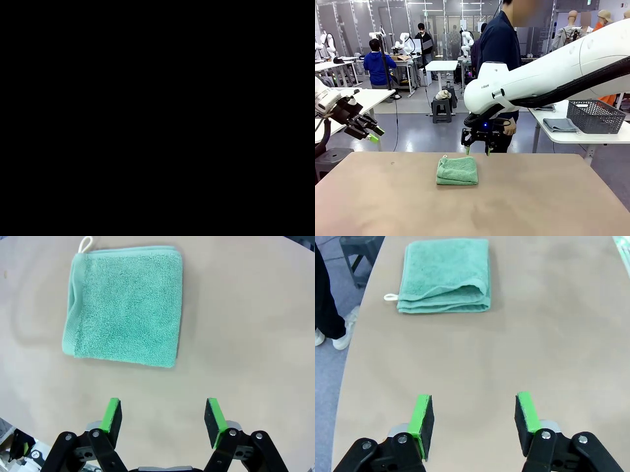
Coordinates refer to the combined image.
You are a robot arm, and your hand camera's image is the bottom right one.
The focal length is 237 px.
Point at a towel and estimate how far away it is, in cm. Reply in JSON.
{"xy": [445, 277], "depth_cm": 43.9}
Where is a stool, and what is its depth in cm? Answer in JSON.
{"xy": [364, 236], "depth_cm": 116.0}
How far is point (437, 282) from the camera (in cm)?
43.3
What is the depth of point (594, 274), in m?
0.474
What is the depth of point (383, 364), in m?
0.387
